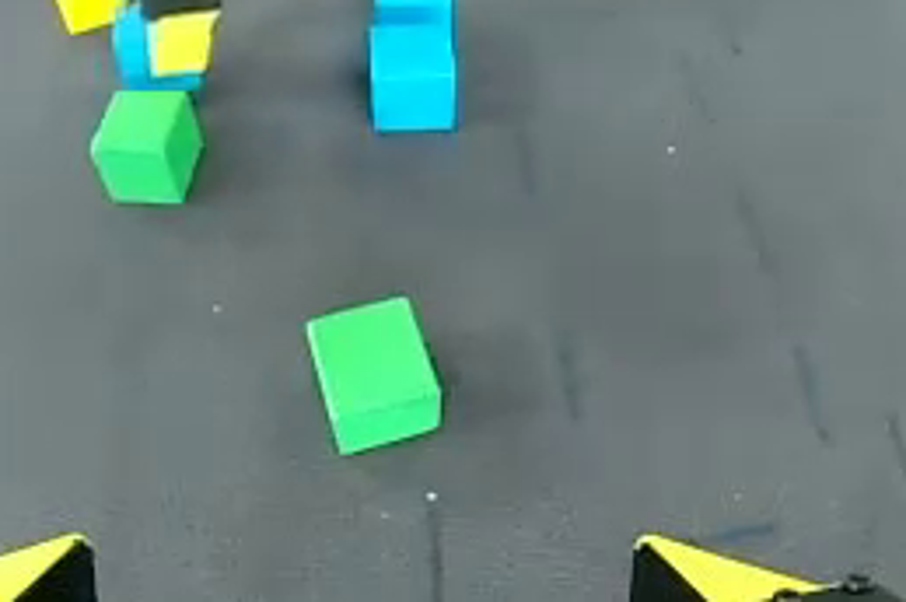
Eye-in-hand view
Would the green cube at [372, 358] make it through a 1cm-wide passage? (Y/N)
N
